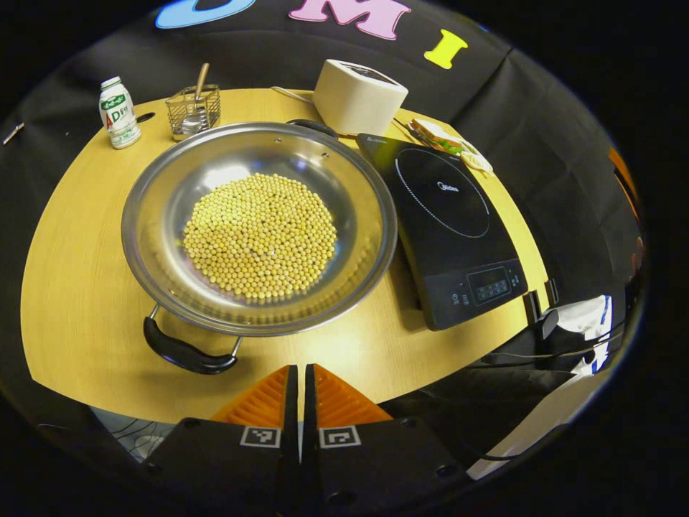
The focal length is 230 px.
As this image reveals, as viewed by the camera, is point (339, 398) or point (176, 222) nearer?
point (339, 398)

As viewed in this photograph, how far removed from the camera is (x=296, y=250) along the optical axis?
0.838ft

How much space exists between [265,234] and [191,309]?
0.132 m

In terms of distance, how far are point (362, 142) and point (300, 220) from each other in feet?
0.616

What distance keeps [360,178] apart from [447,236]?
138mm

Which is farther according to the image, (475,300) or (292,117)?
(292,117)

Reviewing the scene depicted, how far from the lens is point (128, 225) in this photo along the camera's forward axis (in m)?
0.137

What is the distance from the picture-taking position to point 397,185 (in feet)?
0.979

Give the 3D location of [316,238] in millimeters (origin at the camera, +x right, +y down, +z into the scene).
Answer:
(-32, -27, 271)

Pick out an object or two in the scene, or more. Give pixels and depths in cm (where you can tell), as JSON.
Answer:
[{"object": "counter", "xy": [72, 287]}, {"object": "induction cooktop", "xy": [449, 229], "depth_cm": 29.1}]

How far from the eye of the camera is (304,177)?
0.943ft

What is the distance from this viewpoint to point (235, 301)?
0.677ft

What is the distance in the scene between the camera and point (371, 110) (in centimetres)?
33.5

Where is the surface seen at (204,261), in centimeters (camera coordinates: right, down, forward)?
(-14.6, 0.3, 21.2)

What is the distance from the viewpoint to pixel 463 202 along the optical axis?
1.096 ft

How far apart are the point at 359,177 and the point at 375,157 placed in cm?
8.7

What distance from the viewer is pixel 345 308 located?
0.176 meters

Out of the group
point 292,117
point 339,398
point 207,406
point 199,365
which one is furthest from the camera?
point 292,117
